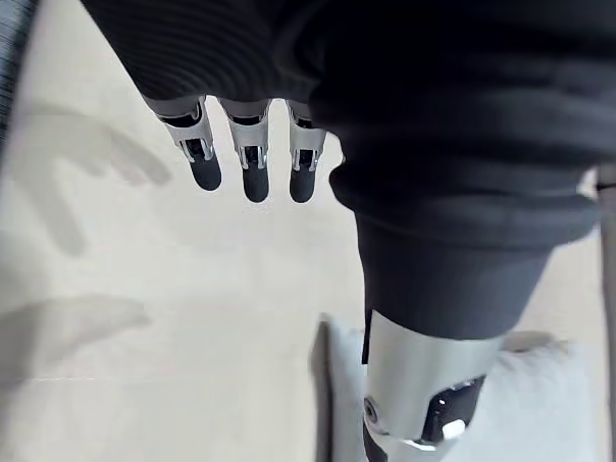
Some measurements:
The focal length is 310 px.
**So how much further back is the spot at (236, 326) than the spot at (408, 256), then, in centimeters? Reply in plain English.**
The spot at (236, 326) is farther by 22.3 cm.

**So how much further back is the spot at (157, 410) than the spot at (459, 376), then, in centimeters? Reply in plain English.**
The spot at (157, 410) is farther by 16.6 cm.

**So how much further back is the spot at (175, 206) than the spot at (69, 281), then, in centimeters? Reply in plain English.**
The spot at (175, 206) is farther by 4.9 cm.

